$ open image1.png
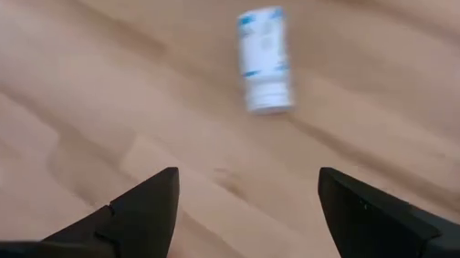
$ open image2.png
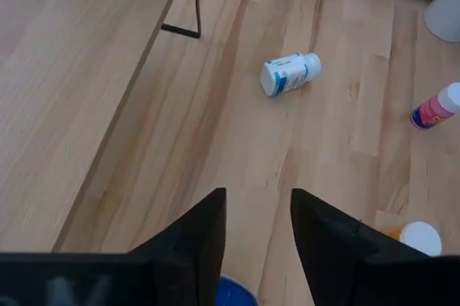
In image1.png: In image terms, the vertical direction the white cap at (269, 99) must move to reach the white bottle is up.
